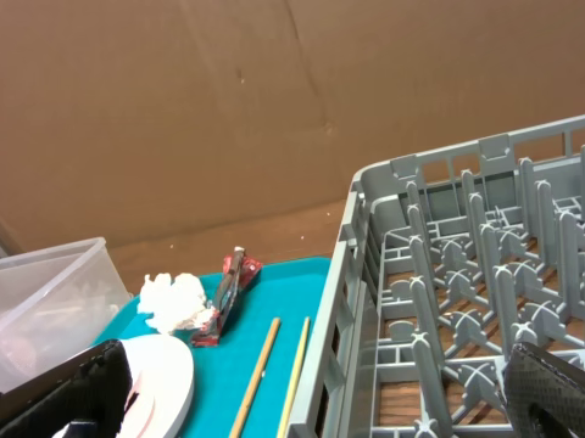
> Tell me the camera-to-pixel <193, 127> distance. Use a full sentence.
Relative to the camera, pixel <193, 127> sits at a depth of 647 mm.
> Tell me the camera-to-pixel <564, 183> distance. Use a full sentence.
Relative to the camera, pixel <564, 183> sits at a depth of 386 mm.
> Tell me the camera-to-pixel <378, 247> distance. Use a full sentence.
Relative to the camera, pixel <378, 247> sits at a depth of 441 mm.
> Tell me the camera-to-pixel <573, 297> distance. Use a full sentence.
Relative to the camera, pixel <573, 297> sits at a depth of 285 mm.
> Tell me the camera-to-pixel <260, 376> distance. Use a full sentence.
Relative to the camera, pixel <260, 376> sits at a depth of 350 mm.
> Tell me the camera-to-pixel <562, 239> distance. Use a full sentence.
Relative to the camera, pixel <562, 239> sits at a depth of 272 mm.
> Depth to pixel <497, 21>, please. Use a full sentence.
The z-distance from the camera to pixel <497, 21> is 469 mm.
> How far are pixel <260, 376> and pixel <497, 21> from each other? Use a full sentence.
In the real scene, pixel <260, 376> and pixel <497, 21> are separated by 491 mm, point to point.
